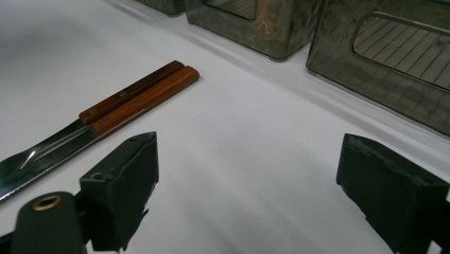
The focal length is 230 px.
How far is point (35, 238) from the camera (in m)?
0.047
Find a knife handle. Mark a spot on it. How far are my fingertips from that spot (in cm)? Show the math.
Where the fingertips would meet: at (243, 140), depth: about 11.2 cm
Knife handle: at (96, 112), depth: about 17.7 cm
Ahead = object depth - fingertip depth = 17.7 - 11.2 = 6.5 cm
Right of the fingertips: about -10.8 cm
Down from the fingertips: about -1.8 cm
Straight-line distance = sqrt(ahead^2 + right^2 + down^2) = sqrt(6.5^2 + (-10.8)^2 + (-1.8)^2) = 12.7 cm
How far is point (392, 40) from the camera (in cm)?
15.5
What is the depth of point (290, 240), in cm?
11.9
